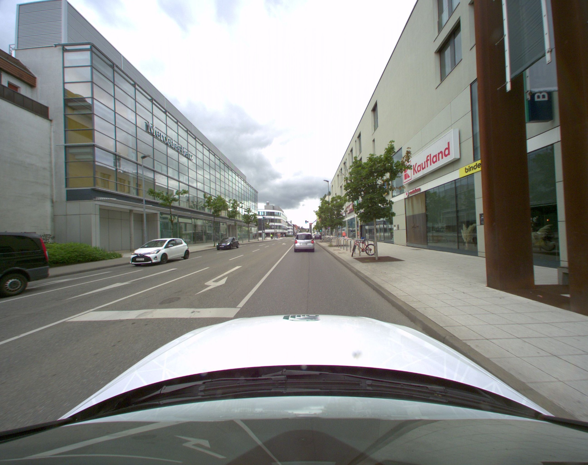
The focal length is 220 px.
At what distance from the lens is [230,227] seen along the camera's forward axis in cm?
5017

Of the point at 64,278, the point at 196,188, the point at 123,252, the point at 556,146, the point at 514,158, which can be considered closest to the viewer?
the point at 556,146

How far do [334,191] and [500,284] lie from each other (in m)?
56.6

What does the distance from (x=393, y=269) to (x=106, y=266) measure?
15.1 meters

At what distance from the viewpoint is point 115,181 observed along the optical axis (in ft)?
62.7

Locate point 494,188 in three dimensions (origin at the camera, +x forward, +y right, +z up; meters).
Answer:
(5.03, 4.49, 0.97)

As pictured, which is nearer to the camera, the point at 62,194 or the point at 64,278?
the point at 64,278

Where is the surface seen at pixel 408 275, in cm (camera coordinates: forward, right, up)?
(685, 343, -137)

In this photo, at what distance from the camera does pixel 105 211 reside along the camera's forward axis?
2051 centimetres

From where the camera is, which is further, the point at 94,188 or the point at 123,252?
the point at 123,252

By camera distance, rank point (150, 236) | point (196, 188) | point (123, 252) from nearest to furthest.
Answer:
point (123, 252), point (150, 236), point (196, 188)

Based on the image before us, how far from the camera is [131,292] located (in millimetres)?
6282

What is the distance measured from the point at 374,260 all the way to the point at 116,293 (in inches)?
393

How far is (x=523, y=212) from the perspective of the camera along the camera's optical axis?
4.96 metres

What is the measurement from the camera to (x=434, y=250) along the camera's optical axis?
13.7 metres

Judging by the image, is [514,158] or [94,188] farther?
[94,188]

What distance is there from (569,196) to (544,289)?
7.82 feet

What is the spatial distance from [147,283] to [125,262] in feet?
29.7

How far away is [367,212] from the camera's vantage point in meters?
11.2

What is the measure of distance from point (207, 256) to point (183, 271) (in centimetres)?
723

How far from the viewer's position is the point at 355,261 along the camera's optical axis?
10.5m

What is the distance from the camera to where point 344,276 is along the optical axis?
7.69 meters

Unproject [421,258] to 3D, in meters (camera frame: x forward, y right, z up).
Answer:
(10.45, 5.86, -1.30)
